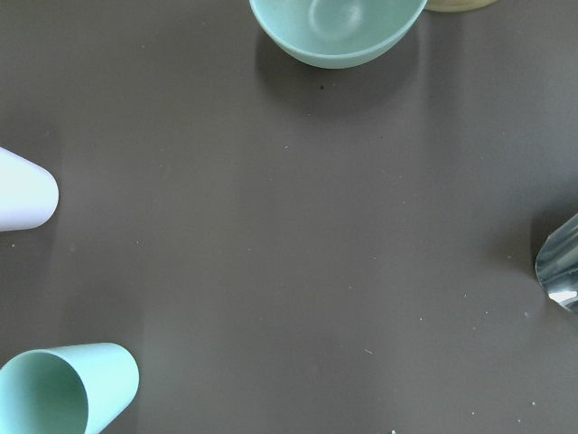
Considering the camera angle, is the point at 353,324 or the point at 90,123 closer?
the point at 353,324

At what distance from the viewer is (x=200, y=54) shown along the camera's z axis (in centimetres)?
36.8

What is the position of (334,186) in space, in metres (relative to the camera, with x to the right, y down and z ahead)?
(0.036, -0.023, 0.338)

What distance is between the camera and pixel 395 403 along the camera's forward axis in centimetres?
31.4

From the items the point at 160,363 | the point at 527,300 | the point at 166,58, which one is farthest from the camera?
the point at 166,58

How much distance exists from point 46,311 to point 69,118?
17.3cm

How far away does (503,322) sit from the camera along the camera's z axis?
0.309 m

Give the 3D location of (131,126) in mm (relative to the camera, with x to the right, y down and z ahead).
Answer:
(-141, -80, 371)

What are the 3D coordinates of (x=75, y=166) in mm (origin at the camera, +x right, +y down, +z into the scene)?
(-193, -44, 375)

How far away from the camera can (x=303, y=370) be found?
1.072 feet

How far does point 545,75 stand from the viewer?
32.2 cm

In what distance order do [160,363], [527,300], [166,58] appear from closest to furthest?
[527,300]
[160,363]
[166,58]

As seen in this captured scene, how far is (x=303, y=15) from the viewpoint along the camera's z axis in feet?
1.146

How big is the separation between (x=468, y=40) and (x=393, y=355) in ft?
0.839

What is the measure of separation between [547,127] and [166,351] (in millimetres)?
349

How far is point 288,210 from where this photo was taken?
342mm

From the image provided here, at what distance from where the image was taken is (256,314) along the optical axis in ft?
1.105

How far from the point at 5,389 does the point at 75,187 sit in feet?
0.557

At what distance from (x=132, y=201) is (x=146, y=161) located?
0.121 ft

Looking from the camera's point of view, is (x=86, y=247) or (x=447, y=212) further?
(x=86, y=247)

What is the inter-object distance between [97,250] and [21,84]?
7.09 inches

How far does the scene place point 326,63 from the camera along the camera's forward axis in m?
0.304

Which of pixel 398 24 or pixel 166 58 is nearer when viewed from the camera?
pixel 398 24
